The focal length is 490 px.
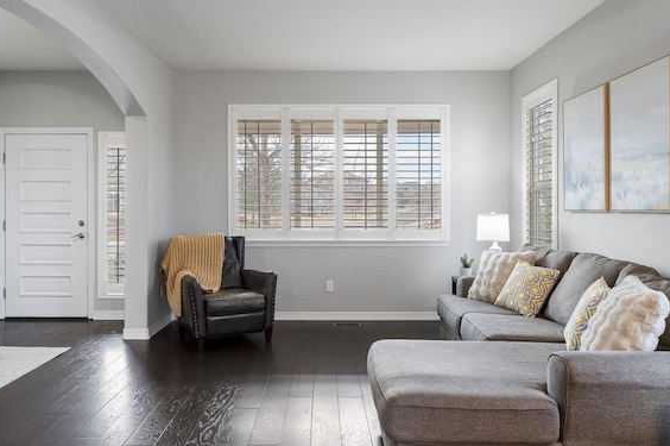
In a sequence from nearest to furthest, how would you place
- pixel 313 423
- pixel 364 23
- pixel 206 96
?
pixel 313 423 < pixel 364 23 < pixel 206 96

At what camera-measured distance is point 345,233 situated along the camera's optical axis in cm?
531

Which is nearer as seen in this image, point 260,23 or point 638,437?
point 638,437

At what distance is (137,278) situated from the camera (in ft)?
14.7

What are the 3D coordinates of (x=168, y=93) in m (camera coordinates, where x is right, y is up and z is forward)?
(-1.74, 1.35, 5.06)

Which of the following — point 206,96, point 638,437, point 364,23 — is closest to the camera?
point 638,437

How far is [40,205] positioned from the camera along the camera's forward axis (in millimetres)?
5287

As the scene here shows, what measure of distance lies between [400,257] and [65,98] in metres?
4.02

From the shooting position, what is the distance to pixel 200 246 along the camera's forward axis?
4.67 m

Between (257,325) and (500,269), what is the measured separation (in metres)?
2.15

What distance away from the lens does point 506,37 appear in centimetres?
421

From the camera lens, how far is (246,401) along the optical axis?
3041 millimetres

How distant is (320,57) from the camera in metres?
4.76

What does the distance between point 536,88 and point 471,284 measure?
1.94m

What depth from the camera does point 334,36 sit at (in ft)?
13.6

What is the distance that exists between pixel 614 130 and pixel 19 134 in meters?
5.66

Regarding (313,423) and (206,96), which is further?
(206,96)

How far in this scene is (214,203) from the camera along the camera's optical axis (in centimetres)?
529

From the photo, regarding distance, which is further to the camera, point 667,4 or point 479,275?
point 479,275

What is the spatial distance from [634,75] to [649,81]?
156mm

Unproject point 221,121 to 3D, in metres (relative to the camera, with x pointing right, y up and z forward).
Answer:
(-1.23, 1.09, 5.27)

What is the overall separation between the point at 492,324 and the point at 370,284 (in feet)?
7.26

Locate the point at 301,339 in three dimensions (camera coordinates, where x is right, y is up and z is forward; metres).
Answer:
(-0.31, -1.07, 4.50)
